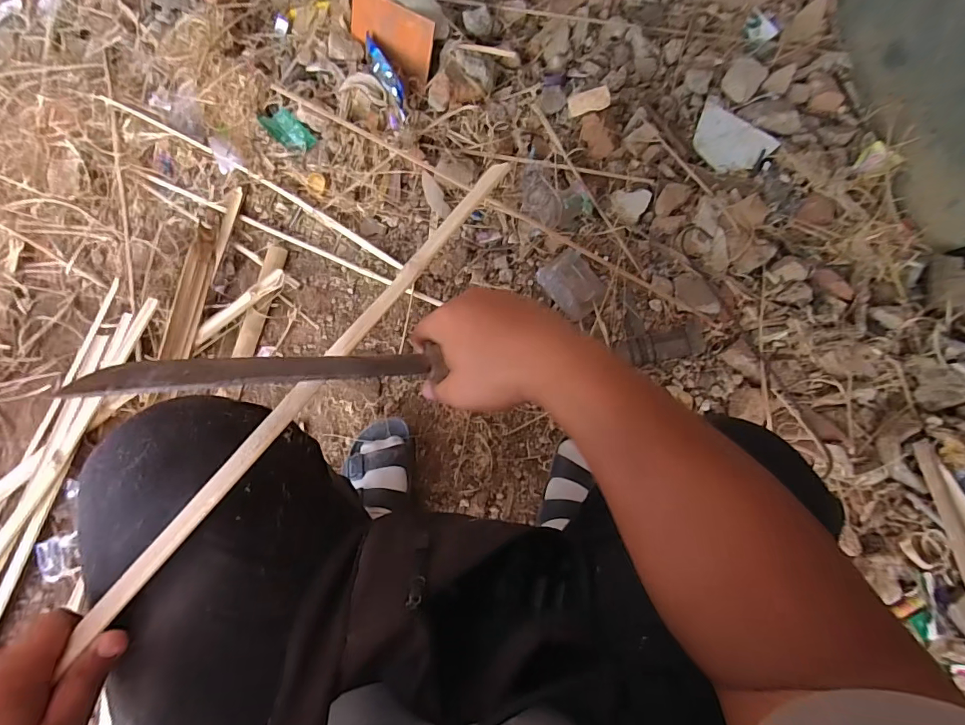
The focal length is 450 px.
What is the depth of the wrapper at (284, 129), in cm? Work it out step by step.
Endpoints: (270, 114), (310, 150)
Actual span ≈ 10.7 cm
Span in pixels = √((310 − 270)² + (150 − 114)²) = 54 px
Distance from the camera = focal length × actual span ÷ span in pixels = 450 × 10.7 ÷ 54 = 89.2 cm
